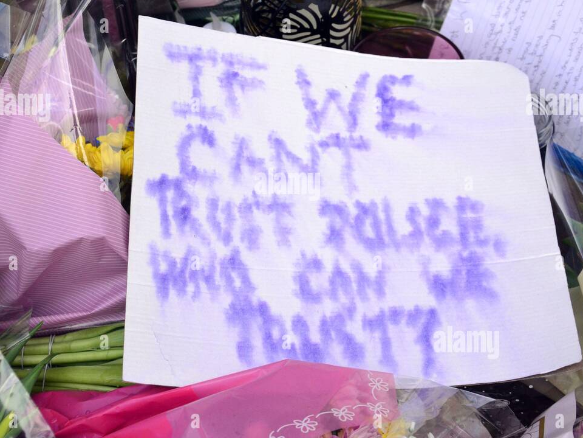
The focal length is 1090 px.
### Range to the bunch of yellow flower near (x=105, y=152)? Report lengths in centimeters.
approximately 88.4 cm

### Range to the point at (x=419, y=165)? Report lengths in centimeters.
approximately 93.1 cm

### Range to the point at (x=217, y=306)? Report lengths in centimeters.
approximately 85.4 cm

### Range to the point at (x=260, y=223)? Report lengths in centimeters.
approximately 88.7 cm

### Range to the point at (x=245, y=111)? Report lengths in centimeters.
approximately 93.1 cm

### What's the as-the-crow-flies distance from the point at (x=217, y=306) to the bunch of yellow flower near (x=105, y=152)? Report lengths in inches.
approximately 6.1 in

